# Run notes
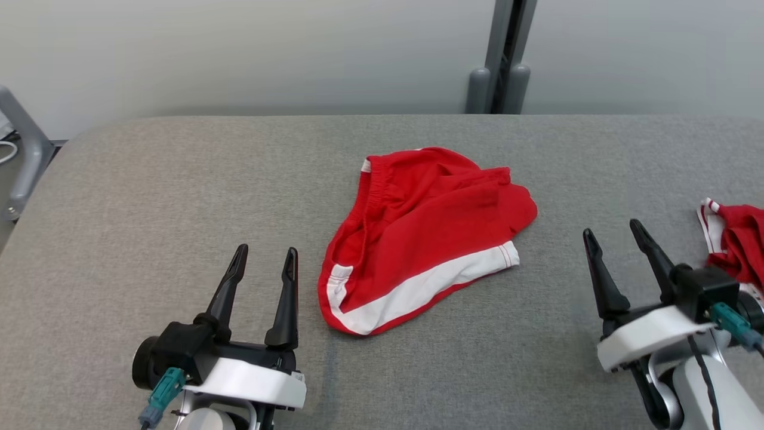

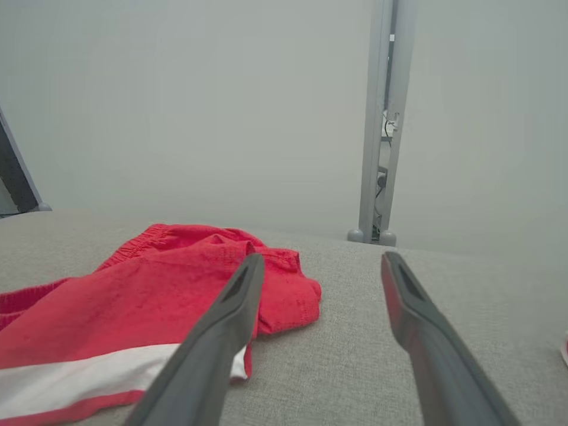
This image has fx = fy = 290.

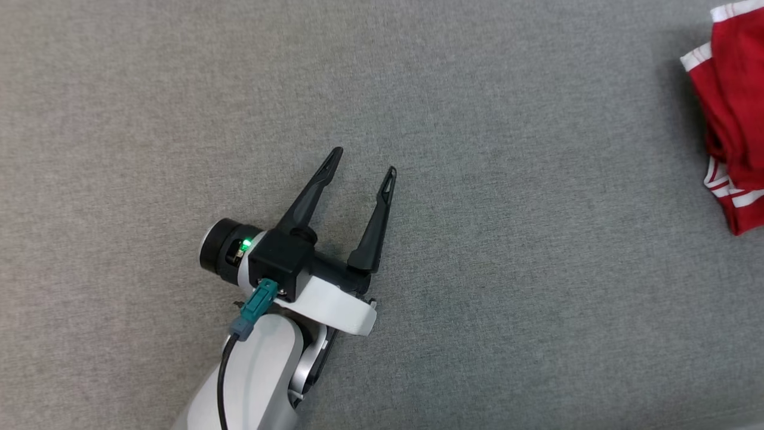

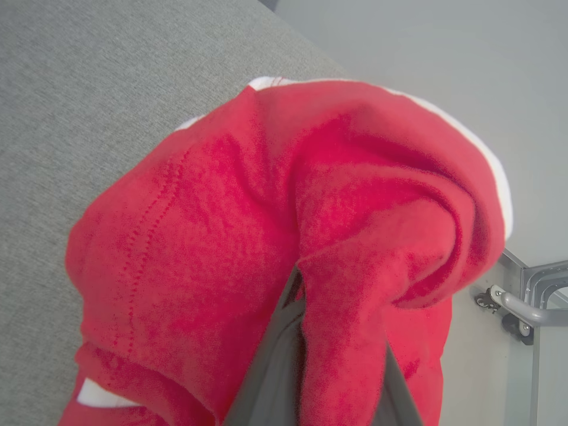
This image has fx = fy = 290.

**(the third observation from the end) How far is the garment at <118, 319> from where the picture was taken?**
22.8 cm

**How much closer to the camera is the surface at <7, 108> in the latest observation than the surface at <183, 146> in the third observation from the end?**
57.7 cm

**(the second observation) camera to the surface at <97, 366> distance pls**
20.0 cm

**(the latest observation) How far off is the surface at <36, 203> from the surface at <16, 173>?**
2.0 cm

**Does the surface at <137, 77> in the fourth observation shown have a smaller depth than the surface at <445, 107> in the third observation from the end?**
Yes

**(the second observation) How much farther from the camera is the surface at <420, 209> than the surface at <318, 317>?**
37.3 cm

